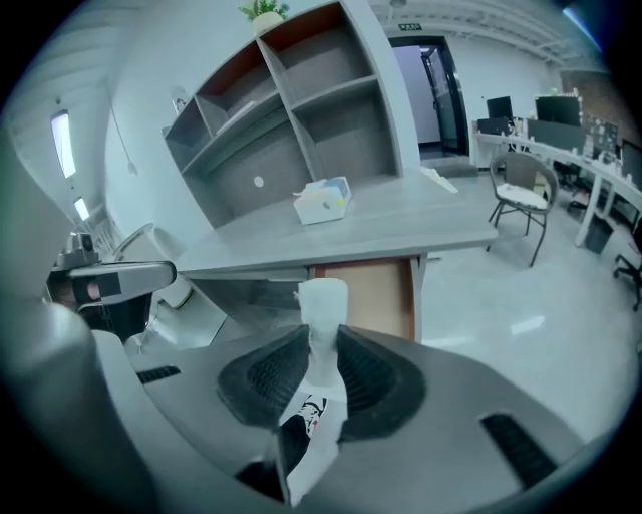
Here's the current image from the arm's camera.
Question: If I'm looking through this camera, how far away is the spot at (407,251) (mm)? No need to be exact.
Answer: Seen from the camera, the spot at (407,251) lies at a depth of 149mm.

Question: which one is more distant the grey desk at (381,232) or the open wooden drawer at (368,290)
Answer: Given the grey desk at (381,232) and the open wooden drawer at (368,290), the farther one from the lens is the open wooden drawer.

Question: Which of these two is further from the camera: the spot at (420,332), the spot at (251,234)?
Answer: Depth comparison of the spot at (420,332) and the spot at (251,234): the farther is the spot at (251,234).

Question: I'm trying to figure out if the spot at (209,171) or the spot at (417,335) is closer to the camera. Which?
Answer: When the spot at (209,171) and the spot at (417,335) are compared by distance to the camera, the closer is the spot at (417,335).

